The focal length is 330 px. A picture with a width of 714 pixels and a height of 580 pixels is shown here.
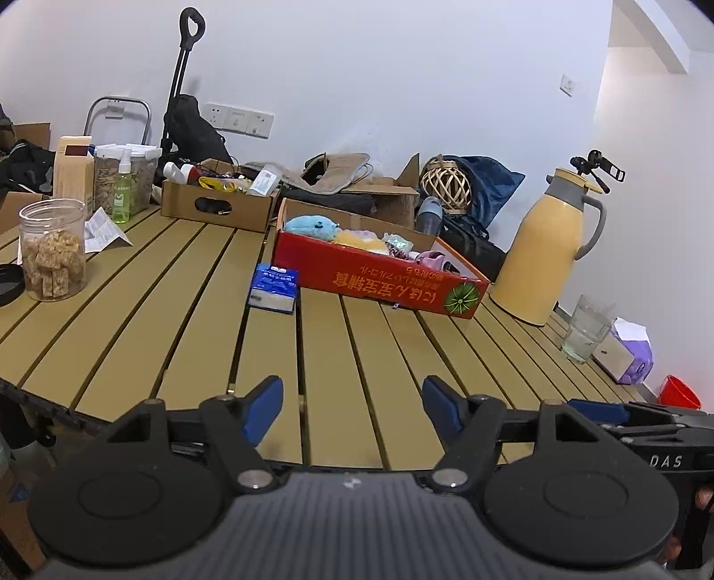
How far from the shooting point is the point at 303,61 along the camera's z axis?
0.939 metres

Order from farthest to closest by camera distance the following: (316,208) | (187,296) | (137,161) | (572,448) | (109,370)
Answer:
(316,208)
(137,161)
(187,296)
(109,370)
(572,448)

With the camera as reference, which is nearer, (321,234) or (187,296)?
(187,296)

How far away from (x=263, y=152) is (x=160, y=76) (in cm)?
52.1

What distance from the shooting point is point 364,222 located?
0.647 metres

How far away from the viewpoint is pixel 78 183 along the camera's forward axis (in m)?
0.387

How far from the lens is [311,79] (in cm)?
97.6

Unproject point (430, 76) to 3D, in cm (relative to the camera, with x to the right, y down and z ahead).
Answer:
(29.2, -84.0, 102.6)

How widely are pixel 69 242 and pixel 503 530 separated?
403 mm

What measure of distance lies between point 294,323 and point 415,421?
168 mm

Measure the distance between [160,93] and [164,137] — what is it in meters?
0.325

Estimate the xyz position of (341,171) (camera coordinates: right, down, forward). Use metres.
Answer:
(-0.031, -0.339, 0.837)

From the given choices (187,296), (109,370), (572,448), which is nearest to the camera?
(572,448)

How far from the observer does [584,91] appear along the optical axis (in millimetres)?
1101

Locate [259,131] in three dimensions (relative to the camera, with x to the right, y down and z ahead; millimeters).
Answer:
(-330, -596, 1039)

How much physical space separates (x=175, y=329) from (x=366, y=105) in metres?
1.076

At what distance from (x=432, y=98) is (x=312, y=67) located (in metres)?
0.461

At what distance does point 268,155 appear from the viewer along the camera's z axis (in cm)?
108.5

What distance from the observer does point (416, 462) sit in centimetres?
23.5

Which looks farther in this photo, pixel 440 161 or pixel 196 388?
pixel 440 161

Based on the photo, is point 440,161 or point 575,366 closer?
point 575,366

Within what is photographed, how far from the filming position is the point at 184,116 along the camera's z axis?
30.24 inches

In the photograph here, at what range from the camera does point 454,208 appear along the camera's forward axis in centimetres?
110.5
